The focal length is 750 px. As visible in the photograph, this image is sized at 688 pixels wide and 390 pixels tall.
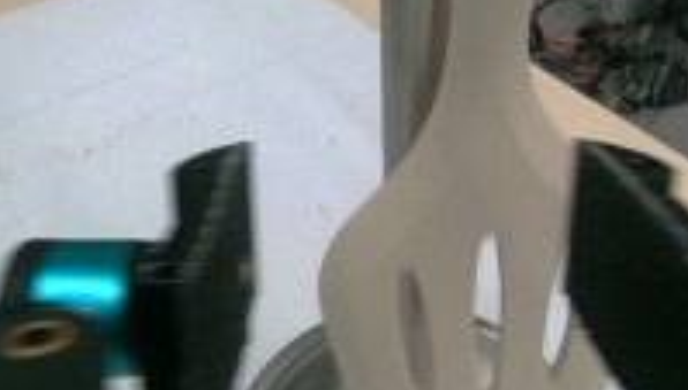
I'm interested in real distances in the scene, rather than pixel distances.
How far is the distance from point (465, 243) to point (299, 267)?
19.5 centimetres

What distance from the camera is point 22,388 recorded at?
0.197 ft

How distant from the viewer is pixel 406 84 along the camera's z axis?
0.557 feet

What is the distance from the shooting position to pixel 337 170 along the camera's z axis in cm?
42.1

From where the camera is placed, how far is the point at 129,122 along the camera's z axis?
0.460 metres

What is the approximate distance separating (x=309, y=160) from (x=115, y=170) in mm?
111

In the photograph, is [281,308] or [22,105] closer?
[281,308]

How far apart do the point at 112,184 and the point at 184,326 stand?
367 mm

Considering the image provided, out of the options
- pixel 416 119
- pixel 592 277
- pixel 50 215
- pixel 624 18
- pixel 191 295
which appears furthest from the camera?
pixel 624 18

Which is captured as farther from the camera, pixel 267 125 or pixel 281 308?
pixel 267 125

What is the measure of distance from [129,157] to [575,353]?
0.995 ft

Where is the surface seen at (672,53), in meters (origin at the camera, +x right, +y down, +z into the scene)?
(0.671, -0.291, 1.534)

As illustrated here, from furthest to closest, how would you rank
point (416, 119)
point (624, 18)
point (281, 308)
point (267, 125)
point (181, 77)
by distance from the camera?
point (624, 18) → point (181, 77) → point (267, 125) → point (281, 308) → point (416, 119)

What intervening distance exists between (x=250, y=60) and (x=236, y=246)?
0.425 m

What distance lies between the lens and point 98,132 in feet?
1.497

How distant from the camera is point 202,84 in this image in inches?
19.14

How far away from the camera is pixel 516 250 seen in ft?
0.612

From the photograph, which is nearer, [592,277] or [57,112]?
[592,277]

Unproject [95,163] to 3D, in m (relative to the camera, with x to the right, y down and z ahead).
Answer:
(-0.145, -0.018, 0.436)

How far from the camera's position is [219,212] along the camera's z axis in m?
0.088

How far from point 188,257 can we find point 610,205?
0.052 m

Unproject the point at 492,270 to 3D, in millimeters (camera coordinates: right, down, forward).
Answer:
(71, 36, 361)

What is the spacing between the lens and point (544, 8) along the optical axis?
1713mm
